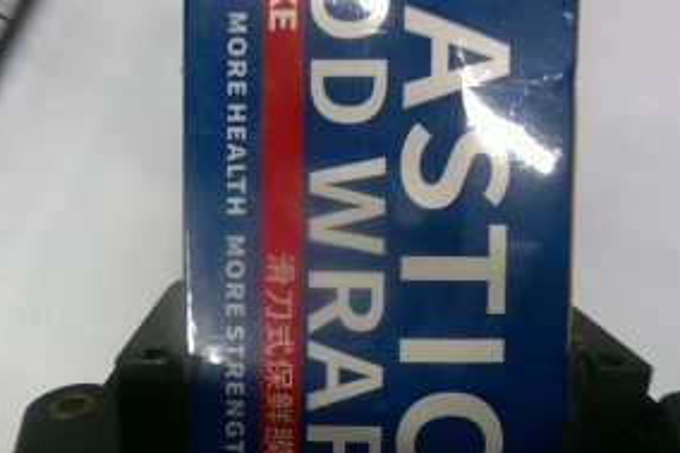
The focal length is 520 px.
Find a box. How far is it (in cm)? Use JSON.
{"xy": [384, 288], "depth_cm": 6.0}
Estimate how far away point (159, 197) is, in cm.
25.0
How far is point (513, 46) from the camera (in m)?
0.059
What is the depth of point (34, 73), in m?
0.252
